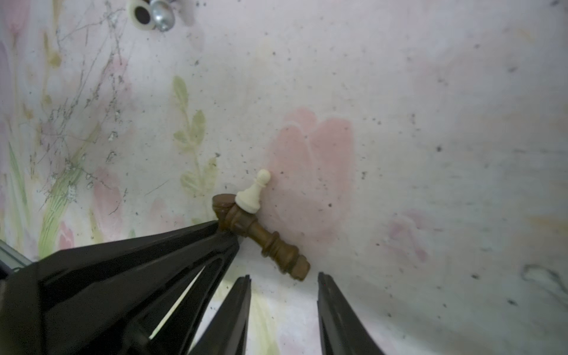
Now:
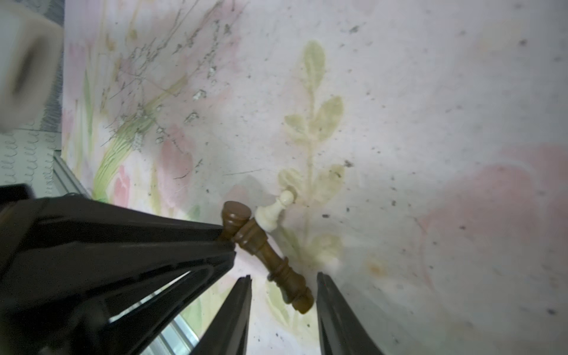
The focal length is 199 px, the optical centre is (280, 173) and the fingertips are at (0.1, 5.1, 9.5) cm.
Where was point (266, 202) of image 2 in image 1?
[178, 204]
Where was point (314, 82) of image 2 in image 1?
[184, 104]
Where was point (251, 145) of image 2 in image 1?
[158, 163]
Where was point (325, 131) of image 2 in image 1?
[199, 137]
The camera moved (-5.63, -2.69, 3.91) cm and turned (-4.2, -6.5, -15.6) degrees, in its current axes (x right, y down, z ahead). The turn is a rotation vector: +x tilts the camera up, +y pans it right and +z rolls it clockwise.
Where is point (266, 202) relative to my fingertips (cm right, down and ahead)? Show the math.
In image 1: (178, 204)
Lens distortion: small
With the camera's turn undone = (178, 204) rotated by (4.2, 6.5, 15.6) degrees = (203, 164)
Disparity in x = 203 - 266 = -63 px
Pixels from centre = 203 - 280 = -77 px
Depth = (focal length · move right - pixels from centre · move ahead) / disparity = (199 · (-5.63) - (-77) · 3.91) / (-63) = (-1120.37 - (-301.07)) / (-63) = -819.3 / (-63) = 13.0 cm
Right of the camera = (x - centre x) · depth / focal length = (266 - 280) · 13.0 / 199 = -0.9 cm
Down from the camera = (y - centre y) · depth / focal length = (202 - 173) · 13.0 / 199 = 1.9 cm
From the fingertips = (right, down, depth) - fingertips = (-0.9, 1.9, 13.0) - (0.1, 5.1, 9.5) = (-1.0, -3.2, 3.5) cm
If I closed now, would that point be between the fingertips? no
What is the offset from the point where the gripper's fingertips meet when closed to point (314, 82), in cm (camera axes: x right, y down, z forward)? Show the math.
In image 1: (184, 104)
Lens distortion: small
With the camera's turn undone = (184, 104) rotated by (4.2, 6.5, 15.6) degrees = (231, 70)
Disparity in x = 231 - 314 = -83 px
Pixels from centre = 231 - 280 = -49 px
Depth = (focal length · move right - pixels from centre · move ahead) / disparity = (199 · (-5.63) - (-49) · 3.91) / (-83) = (-1120.37 - (-191.59)) / (-83) = -928.78 / (-83) = 11.2 cm
Right of the camera ≈ 1.9 cm
Down from the camera ≈ -4.7 cm
From the fingertips = (right, down, depth) - fingertips = (1.9, -4.7, 11.2) - (0.1, 5.1, 9.5) = (1.8, -9.8, 1.7) cm
If I closed now, would that point be between the fingertips? no
